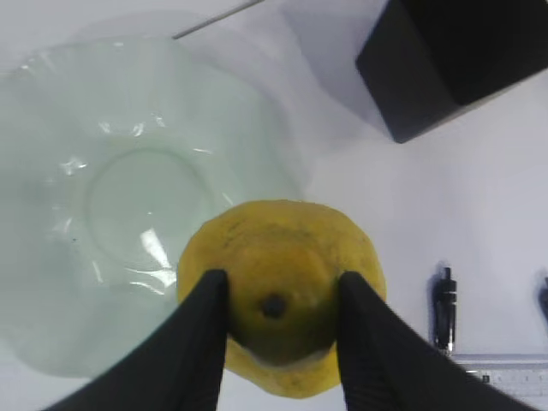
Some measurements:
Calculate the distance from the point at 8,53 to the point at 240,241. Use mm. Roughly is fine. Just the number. 297
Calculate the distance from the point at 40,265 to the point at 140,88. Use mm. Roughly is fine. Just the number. 137
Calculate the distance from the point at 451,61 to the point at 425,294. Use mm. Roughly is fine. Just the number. 172
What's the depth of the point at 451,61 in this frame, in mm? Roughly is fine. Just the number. 226
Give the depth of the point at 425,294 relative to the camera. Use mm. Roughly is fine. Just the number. 315
